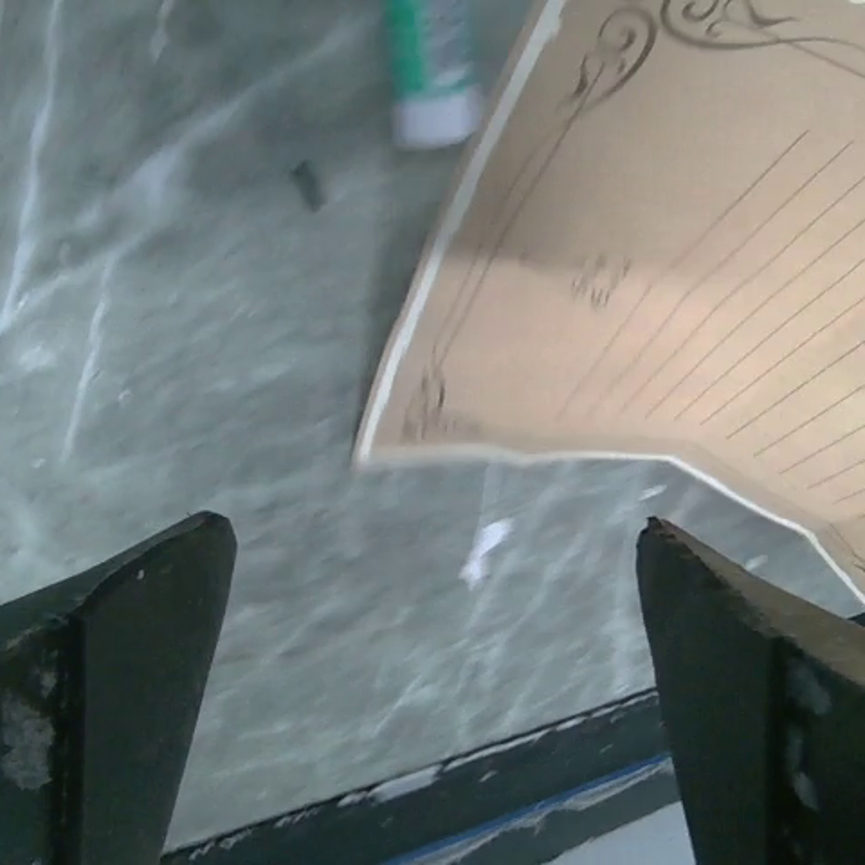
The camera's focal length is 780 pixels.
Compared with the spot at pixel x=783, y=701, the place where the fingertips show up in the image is higher.
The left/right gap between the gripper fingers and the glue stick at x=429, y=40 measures 0.4 cm left.
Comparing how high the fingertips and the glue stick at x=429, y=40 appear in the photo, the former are lower.
